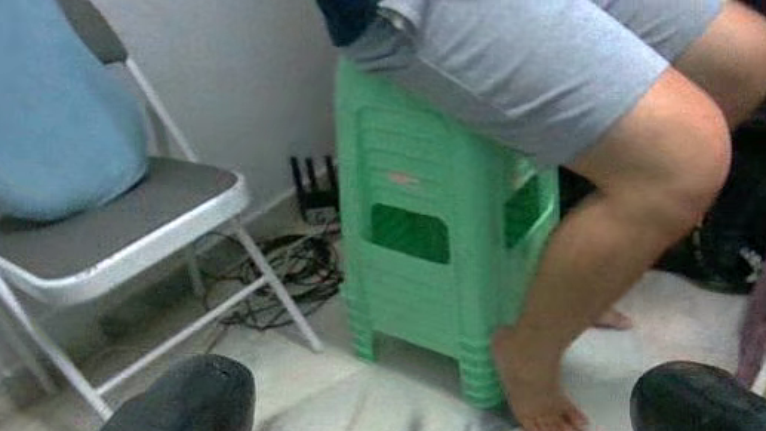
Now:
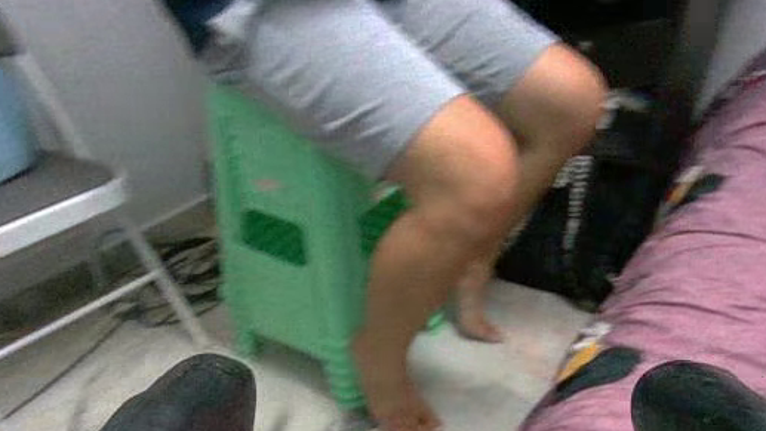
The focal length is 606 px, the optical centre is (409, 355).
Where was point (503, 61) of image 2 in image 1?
[675, 24]
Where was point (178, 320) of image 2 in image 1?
[287, 323]
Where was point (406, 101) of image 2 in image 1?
[613, 78]
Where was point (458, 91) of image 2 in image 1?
[665, 62]
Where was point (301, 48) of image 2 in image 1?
[486, 23]
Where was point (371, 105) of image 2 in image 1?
[570, 85]
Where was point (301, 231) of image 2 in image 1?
[441, 226]
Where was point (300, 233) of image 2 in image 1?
[439, 227]
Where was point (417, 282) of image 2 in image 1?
[602, 276]
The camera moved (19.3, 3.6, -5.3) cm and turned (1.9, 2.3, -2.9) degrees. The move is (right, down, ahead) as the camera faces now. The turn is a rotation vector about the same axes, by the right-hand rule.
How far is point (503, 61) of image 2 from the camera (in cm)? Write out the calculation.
Match in image 1: (675, 24)
Lens distortion: small
With the camera's turn undone = (675, 24) rotated by (-1.9, -2.3, 2.9) degrees = (658, 68)
Disparity in x = 658 - 503 = 155 px
Pixels from centre = 658 - 409 = 249 px
Depth = (focal length * move right - pixels from centre * move ahead) / disparity = (606 * 19.3 - 249 * (-5.3)) / 155 = (11695.8 - (-1319.7)) / 155 = 13015.5 / 155 = 84.0 cm
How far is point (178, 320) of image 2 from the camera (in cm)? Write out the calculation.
Match in image 1: (287, 323)
Lens distortion: small
With the camera's turn undone = (287, 323) rotated by (-1.9, -2.3, 2.9) degrees = (263, 336)
Disparity in x = 263 - 178 = 85 px
Pixels from centre = 263 - 409 = -146 px
Depth = (focal length * move right - pixels from centre * move ahead) / disparity = (606 * 19.3 - (-146) * (-5.3)) / 85 = (11695.8 - 773.8) / 85 = 10922 / 85 = 128.5 cm
